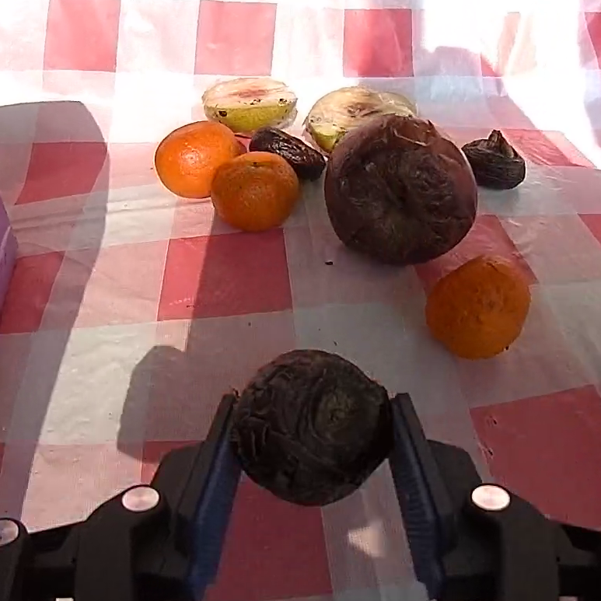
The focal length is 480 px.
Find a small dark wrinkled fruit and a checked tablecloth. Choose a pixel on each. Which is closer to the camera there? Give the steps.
Small dark wrinkled fruit: at (313, 438), depth ≈ 10.1 cm
Checked tablecloth: at (243, 278), depth ≈ 20.7 cm
Comparison: 10.1 < 20.7
Closer: small dark wrinkled fruit
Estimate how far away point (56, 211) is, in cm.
24.8
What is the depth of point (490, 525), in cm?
6.9
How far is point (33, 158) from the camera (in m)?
0.275
